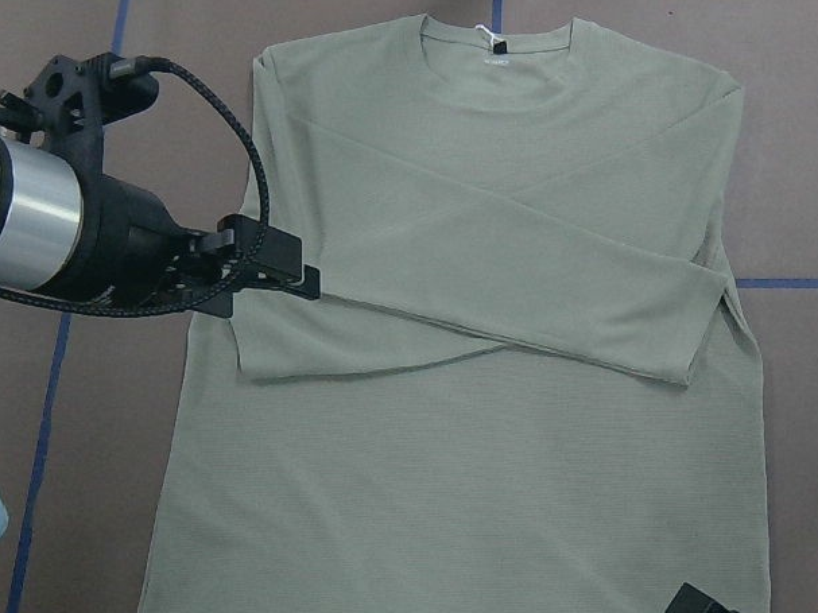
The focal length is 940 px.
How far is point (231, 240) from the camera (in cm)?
54.7
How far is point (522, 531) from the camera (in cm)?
81.2
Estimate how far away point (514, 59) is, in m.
0.982
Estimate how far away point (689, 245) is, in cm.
89.0
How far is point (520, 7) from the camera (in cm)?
102.1
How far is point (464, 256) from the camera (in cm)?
90.3
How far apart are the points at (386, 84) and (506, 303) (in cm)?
28.5
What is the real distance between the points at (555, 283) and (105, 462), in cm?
43.6
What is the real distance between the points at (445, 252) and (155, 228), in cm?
39.4
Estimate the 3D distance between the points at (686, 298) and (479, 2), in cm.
41.5
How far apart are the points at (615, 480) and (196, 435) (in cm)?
37.3
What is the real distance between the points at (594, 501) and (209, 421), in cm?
35.3
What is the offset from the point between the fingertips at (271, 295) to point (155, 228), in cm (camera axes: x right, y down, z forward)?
-3.1, -2.4, -13.3
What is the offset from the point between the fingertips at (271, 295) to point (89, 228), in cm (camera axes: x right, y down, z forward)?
-5.3, -1.8, -16.6
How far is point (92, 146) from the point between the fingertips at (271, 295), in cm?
17.9
